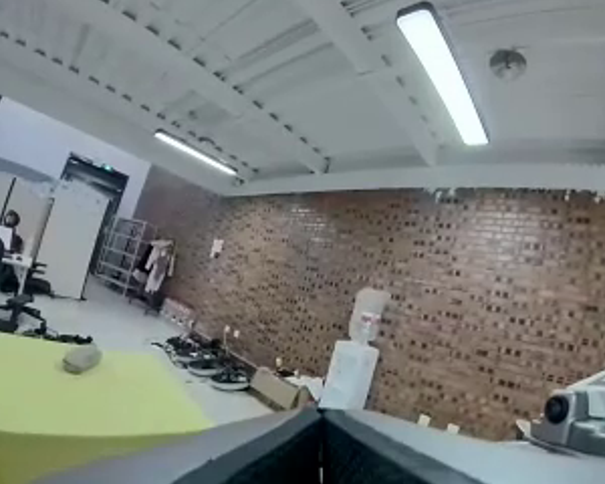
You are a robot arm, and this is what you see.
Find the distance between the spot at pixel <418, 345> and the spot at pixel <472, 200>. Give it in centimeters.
About 138.4 cm.
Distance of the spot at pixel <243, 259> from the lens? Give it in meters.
The spot at pixel <243, 259> sits about 4.429 m away.
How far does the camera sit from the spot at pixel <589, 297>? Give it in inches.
Its depth is about 65.5 in.
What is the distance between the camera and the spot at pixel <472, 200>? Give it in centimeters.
It's 250.6 cm away.
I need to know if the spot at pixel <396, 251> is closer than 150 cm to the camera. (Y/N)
N
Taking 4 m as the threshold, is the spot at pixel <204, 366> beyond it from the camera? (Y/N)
N
